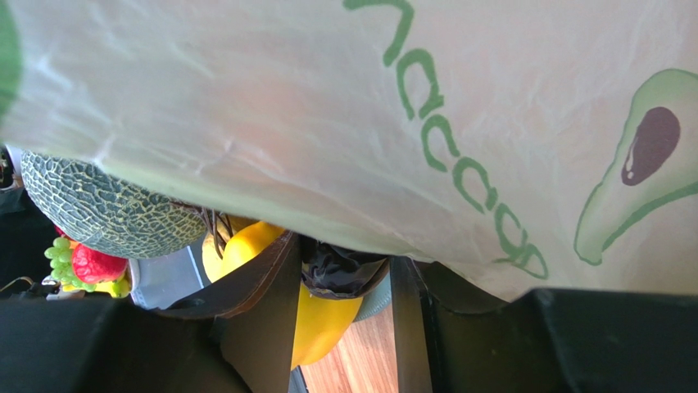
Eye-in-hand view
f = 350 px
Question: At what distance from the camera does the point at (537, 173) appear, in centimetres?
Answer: Roughly 12.0 cm.

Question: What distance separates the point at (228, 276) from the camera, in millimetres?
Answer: 92 mm from the camera.

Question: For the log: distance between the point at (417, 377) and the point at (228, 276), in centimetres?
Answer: My estimate is 5.2 cm.

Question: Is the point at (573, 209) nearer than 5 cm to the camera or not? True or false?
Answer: false

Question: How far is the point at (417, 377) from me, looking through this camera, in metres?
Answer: 0.077 m from the camera.

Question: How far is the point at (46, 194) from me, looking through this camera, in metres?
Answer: The camera is 0.190 m from the point at (46, 194).

